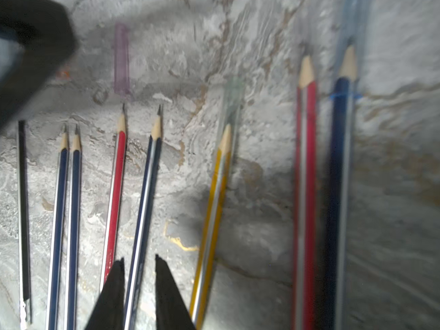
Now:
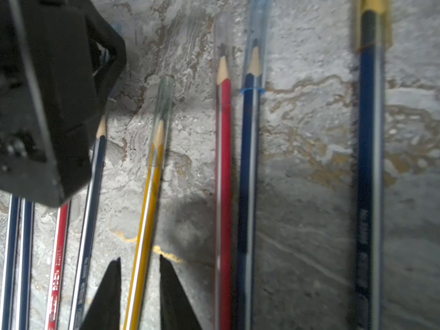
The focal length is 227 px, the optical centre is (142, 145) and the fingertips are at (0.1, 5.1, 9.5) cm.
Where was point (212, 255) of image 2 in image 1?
[289, 273]
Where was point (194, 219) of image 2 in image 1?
[266, 233]
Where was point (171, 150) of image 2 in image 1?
[238, 156]
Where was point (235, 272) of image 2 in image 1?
[317, 294]
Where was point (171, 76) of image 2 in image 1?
[239, 76]
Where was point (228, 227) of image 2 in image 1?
[310, 245]
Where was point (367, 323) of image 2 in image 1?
out of view
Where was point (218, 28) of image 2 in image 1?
[298, 23]
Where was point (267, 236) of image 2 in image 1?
[358, 259]
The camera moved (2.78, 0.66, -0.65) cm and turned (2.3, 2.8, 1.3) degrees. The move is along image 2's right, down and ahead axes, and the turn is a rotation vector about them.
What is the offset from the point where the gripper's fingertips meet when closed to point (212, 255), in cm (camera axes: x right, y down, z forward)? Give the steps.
Match in image 1: (289, 273)
Lens distortion: small
Without the rotation = (289, 273) rotated by (-2.3, -2.8, -1.3) degrees = (280, 278)
Shift in x = 280 - 212 = 68 px
Pixels from centre = 280 - 142 = 138 px
Depth = (focal length × move right - pixels from centre × move ahead) / shift = (227 × 2.78 - 138 × (-0.65)) / 68 = (631.06 - (-89.7)) / 68 = 720.76 / 68 = 10.6 cm
Right of the camera ≈ 3.3 cm
Down from the camera ≈ 4.8 cm
From the fingertips = (right, down, depth) - fingertips = (3.3, 4.8, 10.6) - (0.1, 5.1, 9.5) = (3.2, -0.3, 1.1) cm
Between the fingers? maybe
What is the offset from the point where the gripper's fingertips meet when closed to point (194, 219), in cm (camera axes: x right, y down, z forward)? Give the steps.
Match in image 1: (266, 233)
Lens distortion: small
Without the rotation = (266, 233) rotated by (-2.3, -2.8, -1.3) degrees = (256, 239)
Shift in x = 256 - 194 = 62 px
Pixels from centre = 256 - 142 = 114 px
Depth = (focal length × move right - pixels from centre × move ahead) / shift = (227 × 2.78 - 114 × (-0.65)) / 62 = (631.06 - (-74.1)) / 62 = 705.16 / 62 = 11.4 cm
Right of the camera ≈ 2.6 cm
Down from the camera ≈ 3.5 cm
From the fingertips = (right, down, depth) - fingertips = (2.6, 3.5, 11.4) - (0.1, 5.1, 9.5) = (2.5, -1.6, 1.9) cm
Between the fingers? no
